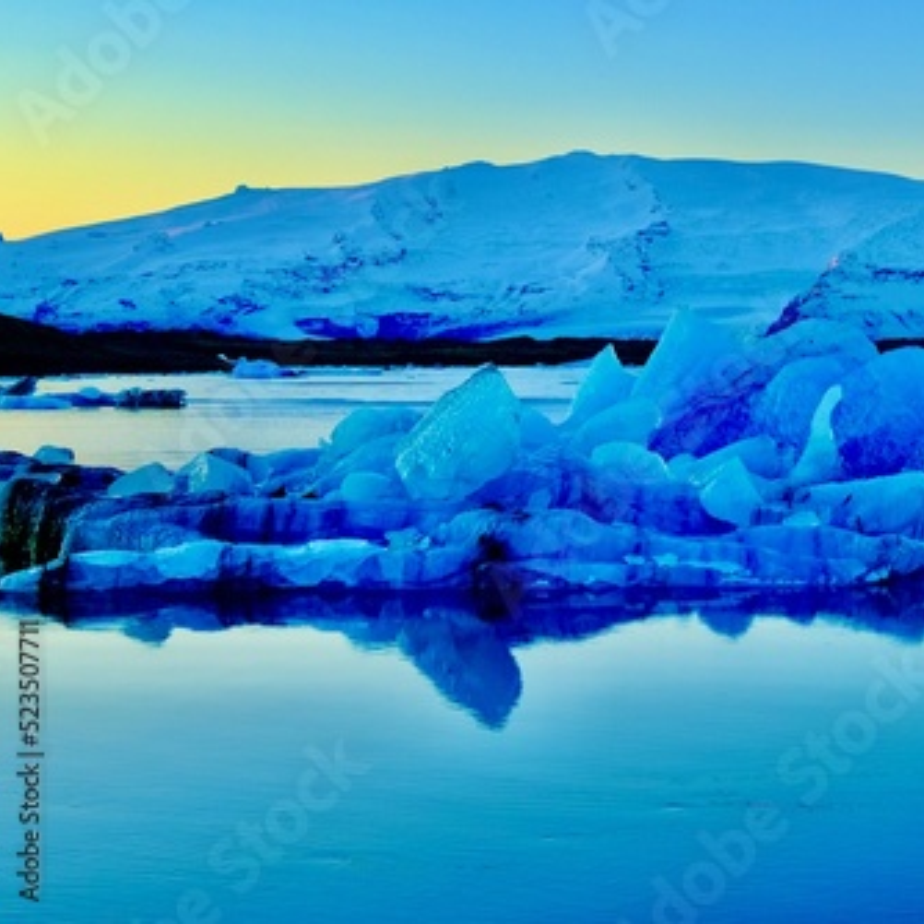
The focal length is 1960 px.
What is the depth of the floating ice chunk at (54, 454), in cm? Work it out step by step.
Edges: (32, 456), (75, 456)
True size: about 25.4 cm
Apparent size = 75 - 32 = 43 px
Depth = focal length * true size / apparent size = 1960 * 25.4 / 43 = 1157.8 cm
